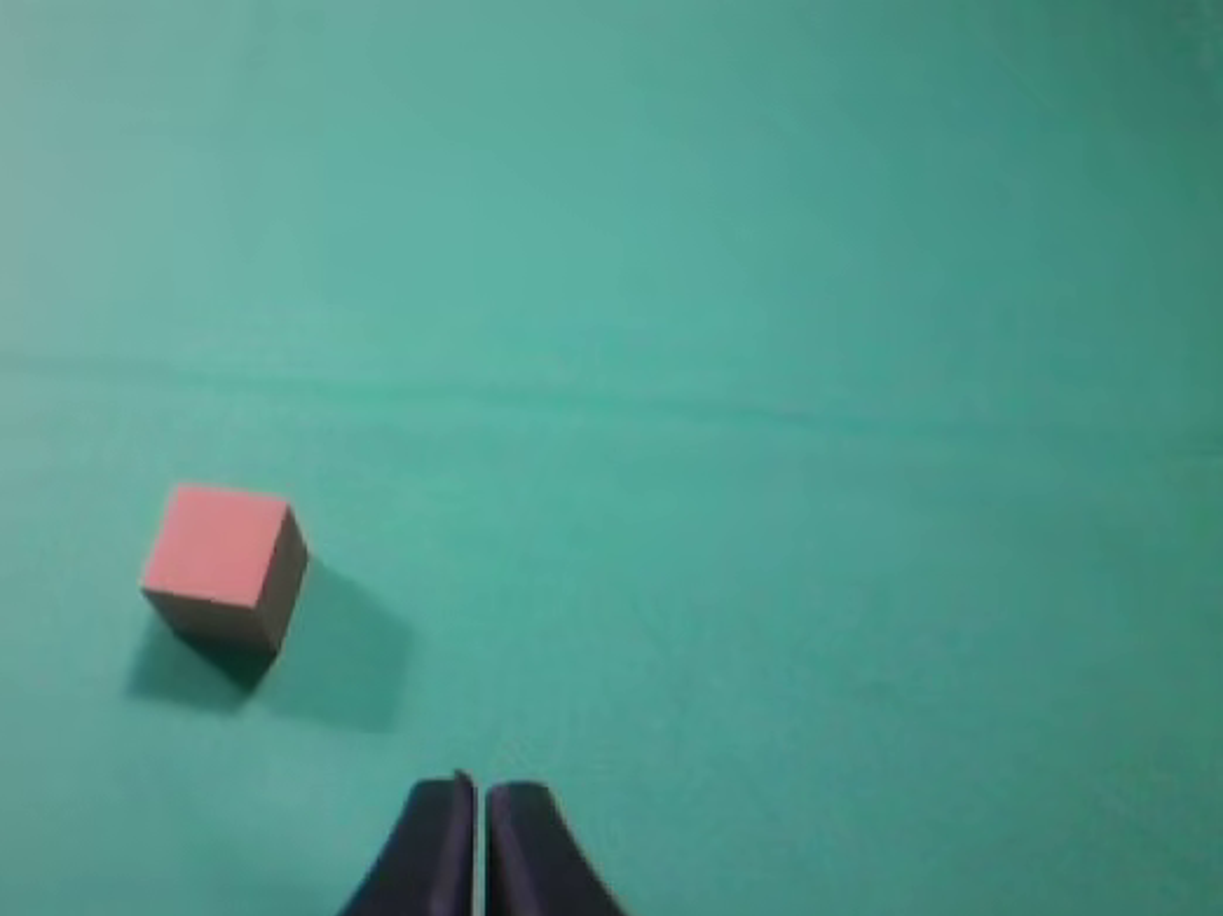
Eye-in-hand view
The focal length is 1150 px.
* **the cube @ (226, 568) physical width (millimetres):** 38
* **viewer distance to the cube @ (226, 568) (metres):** 0.282
